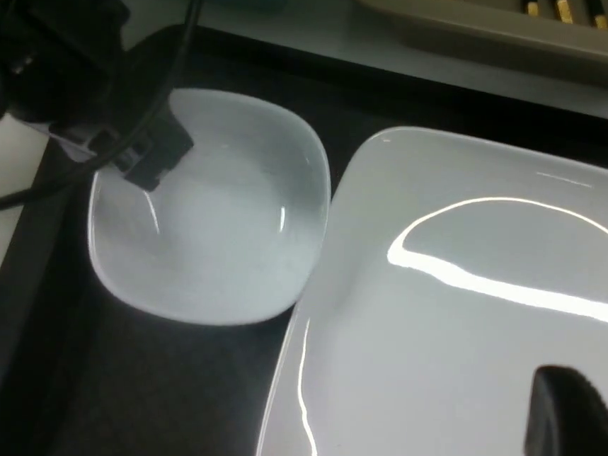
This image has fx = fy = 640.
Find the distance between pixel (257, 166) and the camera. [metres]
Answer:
0.386 metres
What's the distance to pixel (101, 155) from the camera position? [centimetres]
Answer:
29.0 centimetres
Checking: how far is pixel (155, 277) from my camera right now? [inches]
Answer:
14.3 inches
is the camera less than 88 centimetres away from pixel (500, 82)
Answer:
Yes
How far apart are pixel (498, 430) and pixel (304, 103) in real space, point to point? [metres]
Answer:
0.222 metres
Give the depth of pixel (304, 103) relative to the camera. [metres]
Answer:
0.399 metres
